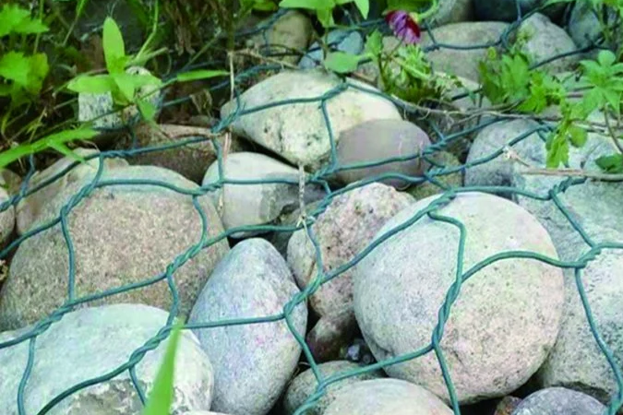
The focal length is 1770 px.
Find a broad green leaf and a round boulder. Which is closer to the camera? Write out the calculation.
Broad green leaf: at (113, 46), depth ≈ 151.5 cm
Round boulder: at (483, 303), depth ≈ 132.6 cm
Comparison: 132.6 < 151.5
Closer: round boulder
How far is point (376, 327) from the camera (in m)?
1.367
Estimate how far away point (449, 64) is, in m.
1.799
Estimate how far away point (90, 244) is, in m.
1.462
